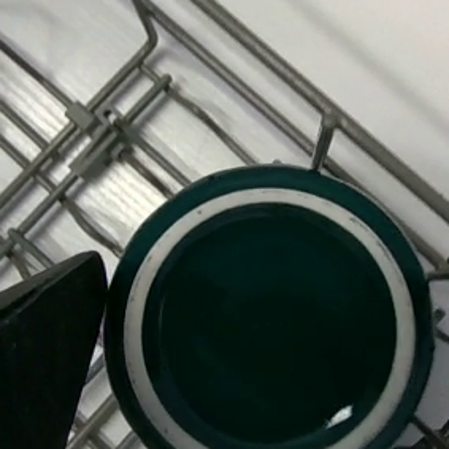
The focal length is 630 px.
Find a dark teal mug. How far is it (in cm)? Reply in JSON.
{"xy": [267, 326], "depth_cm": 14.6}
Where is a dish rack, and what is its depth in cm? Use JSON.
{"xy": [192, 107], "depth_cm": 24.8}
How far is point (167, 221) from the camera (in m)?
0.146
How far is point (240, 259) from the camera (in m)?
0.146
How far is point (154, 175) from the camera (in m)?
0.246
